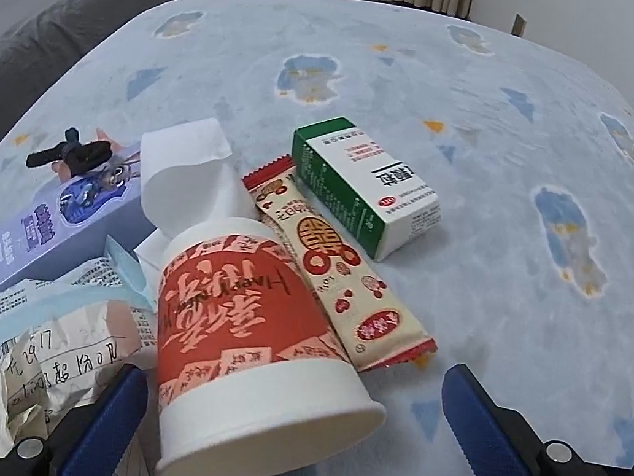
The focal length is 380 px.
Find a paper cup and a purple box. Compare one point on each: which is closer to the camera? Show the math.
Paper cup: at (261, 394), depth: about 8.8 cm
Purple box: at (67, 223), depth: about 15.9 cm
Compare the depths: 8.8 < 15.9
Answer: paper cup
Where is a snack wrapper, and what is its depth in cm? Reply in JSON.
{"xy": [377, 331], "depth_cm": 14.0}
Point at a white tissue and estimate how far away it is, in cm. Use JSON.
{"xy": [190, 178], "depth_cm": 14.7}
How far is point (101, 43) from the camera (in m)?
0.346
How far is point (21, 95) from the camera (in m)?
0.465
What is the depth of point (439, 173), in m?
0.220
